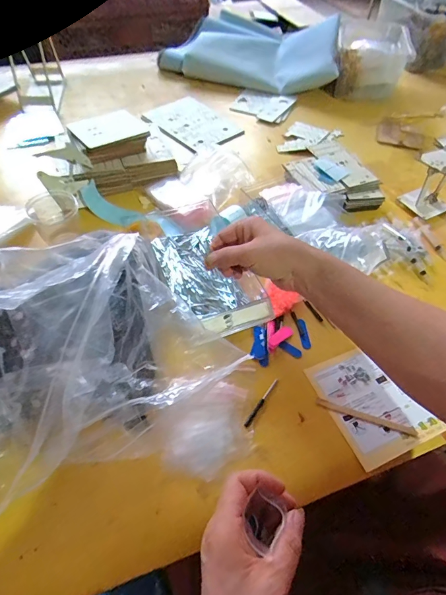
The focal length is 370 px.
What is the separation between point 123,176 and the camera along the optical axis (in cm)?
70.2

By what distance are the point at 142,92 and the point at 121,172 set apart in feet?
1.386

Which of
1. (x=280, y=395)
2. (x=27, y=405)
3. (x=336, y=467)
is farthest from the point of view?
(x=280, y=395)

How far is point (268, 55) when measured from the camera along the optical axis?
1.072 metres

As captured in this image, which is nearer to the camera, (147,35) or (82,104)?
(82,104)

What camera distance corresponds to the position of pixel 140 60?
3.582ft

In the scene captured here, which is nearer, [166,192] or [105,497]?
[105,497]

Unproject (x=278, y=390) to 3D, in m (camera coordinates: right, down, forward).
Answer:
(0.072, 0.120, 0.480)

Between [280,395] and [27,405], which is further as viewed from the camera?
[280,395]

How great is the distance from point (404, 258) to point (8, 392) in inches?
23.42

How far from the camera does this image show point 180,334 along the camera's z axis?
41.6 cm

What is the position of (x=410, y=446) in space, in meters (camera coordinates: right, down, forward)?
(0.222, 0.178, 0.439)

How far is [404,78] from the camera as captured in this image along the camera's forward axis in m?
1.032

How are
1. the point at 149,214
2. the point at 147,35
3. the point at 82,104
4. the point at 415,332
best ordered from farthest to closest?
the point at 147,35 → the point at 82,104 → the point at 149,214 → the point at 415,332

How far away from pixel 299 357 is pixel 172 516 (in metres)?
0.248

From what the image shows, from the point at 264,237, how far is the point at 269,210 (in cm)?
22.1

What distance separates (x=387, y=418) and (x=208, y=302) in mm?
281

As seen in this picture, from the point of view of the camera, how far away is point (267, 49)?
42.85 inches

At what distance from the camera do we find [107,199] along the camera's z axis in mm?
685

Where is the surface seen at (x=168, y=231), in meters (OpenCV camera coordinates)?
(-0.096, -0.116, 0.649)

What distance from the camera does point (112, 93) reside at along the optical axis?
0.976 meters

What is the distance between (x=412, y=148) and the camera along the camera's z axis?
2.832ft

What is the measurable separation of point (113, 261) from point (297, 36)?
3.349 feet
